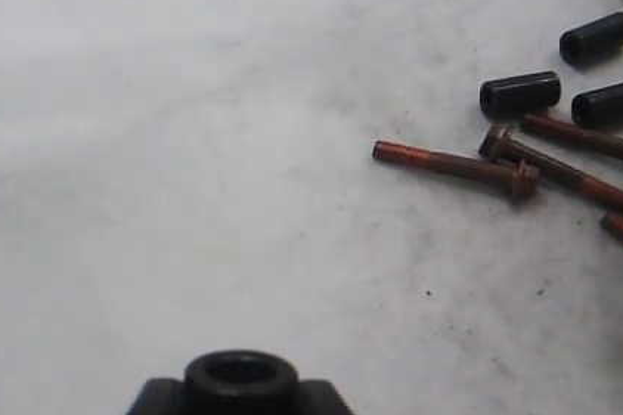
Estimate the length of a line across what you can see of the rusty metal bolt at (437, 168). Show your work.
True span: about 7.3 cm
Edge pixels: (375, 159), (535, 184)
Span in the image = sqrt((535 - 375)^2 + (184 - 159)^2) = 162 px
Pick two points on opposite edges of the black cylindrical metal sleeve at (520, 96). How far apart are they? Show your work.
True span: about 1.9 cm
Edge pixels: (517, 75), (524, 113)
Span in the image = sqrt((524 - 517)^2 + (113 - 75)^2) = 39 px
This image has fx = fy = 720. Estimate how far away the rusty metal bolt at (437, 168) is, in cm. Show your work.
Depth = focal length * true span / span in the image = 720 * 7.3 / 162 = 32.4 cm
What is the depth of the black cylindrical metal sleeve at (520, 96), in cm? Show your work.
Depth = focal length * true span / span in the image = 720 * 1.9 / 39 = 35.1 cm
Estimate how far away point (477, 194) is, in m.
0.34
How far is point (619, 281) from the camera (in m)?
0.32
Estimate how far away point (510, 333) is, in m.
0.31
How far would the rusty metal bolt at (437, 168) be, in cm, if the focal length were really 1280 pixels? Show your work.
Depth = focal length * true span / span in the image = 1280 * 7.3 / 162 = 57.7 cm
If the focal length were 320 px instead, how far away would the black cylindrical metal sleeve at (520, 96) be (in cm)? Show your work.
Depth = focal length * true span / span in the image = 320 * 1.9 / 39 = 15.6 cm
